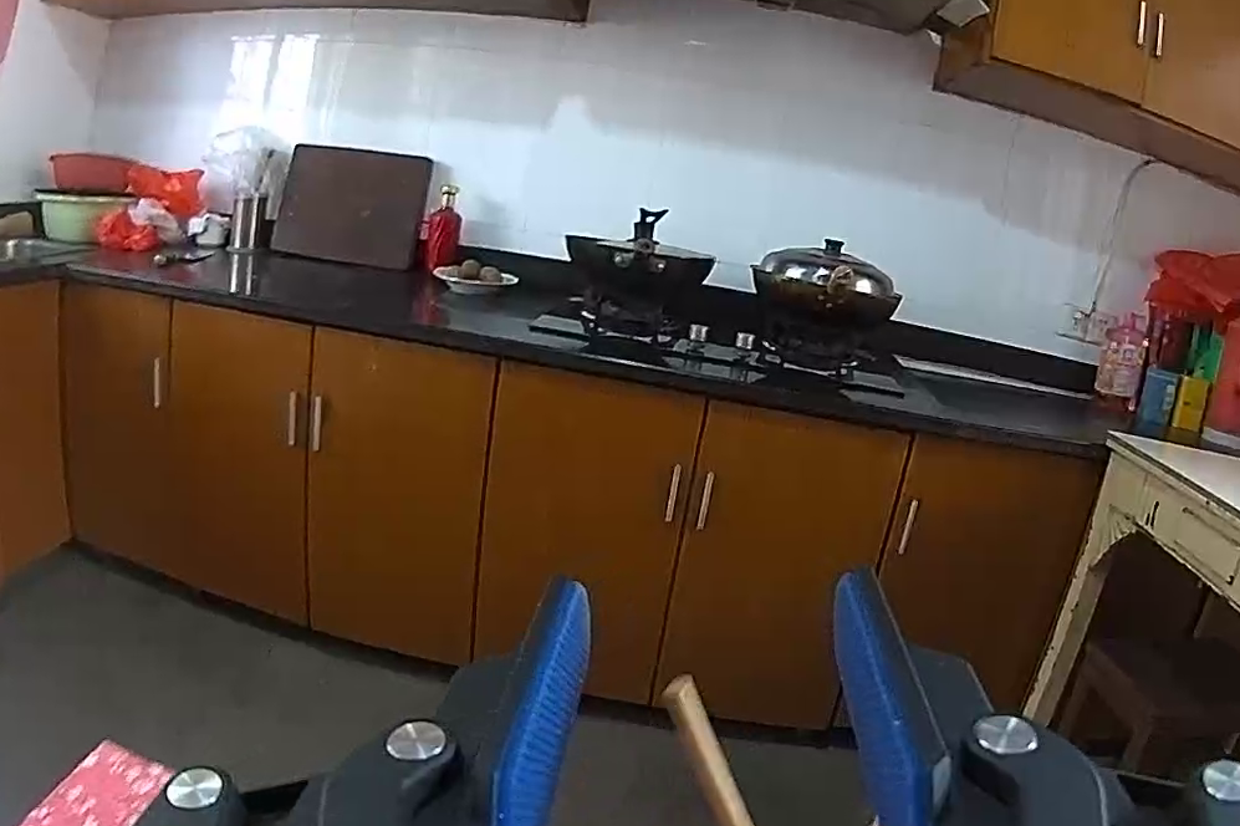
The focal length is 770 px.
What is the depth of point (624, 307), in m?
1.50
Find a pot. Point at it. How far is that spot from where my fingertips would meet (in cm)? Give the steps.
Where the fingertips would meet: pixel (713, 599), depth ≈ 13.1 cm
Pot: pixel (823, 284), depth ≈ 143.1 cm
Ahead = object depth − fingertip depth = 143.1 − 13.1 = 130.0 cm
Right of the fingertips ≈ 20.7 cm
Down from the fingertips ≈ -25.2 cm
Straight-line distance = √(ahead² + right² + down²) = √(130.0² + 20.7² + (-25.2)²) = 134.0 cm
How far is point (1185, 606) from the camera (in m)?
1.37
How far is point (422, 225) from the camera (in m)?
1.71
